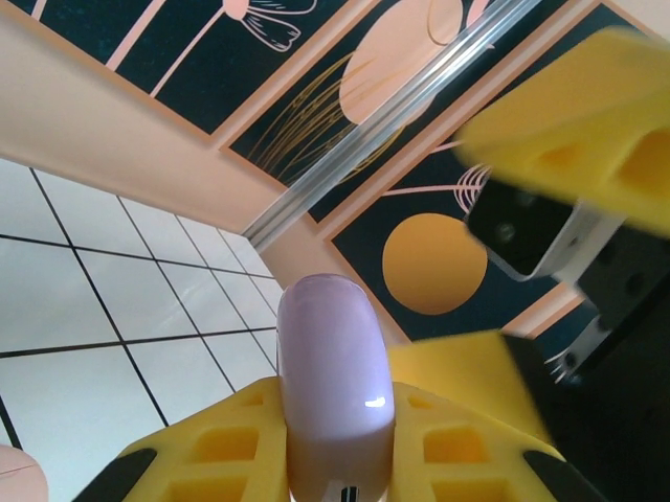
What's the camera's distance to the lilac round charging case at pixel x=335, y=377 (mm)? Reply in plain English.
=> The lilac round charging case at pixel x=335, y=377 is at a depth of 71 millimeters.
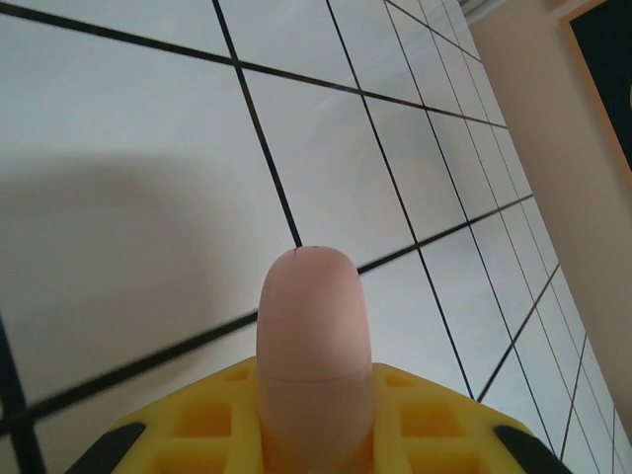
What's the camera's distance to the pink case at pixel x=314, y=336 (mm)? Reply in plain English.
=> The pink case at pixel x=314, y=336 is at a depth of 63 millimeters.
